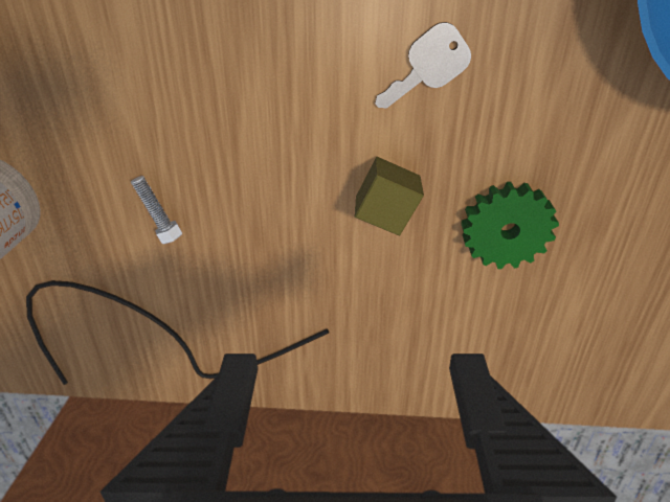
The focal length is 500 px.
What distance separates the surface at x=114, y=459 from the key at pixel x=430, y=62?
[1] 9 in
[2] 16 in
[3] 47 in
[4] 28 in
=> 4
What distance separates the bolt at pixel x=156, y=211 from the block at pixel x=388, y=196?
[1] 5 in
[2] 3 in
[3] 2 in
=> 1
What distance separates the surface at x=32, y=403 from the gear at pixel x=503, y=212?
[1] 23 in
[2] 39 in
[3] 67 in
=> 3
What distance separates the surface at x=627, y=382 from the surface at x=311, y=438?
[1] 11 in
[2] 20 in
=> 2
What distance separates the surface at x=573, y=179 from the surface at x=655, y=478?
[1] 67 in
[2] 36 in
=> 1
